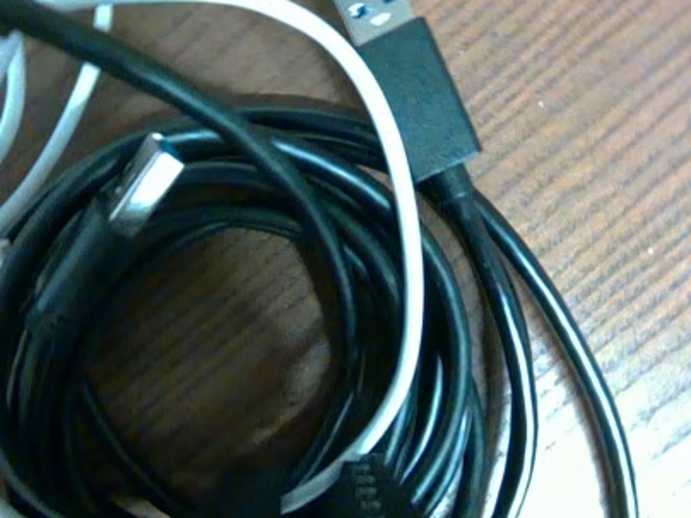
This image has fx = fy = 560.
Question: Check whether the black USB plug at (392, 33) sits less than 4 cm away from the jaw tips.
Answer: No.

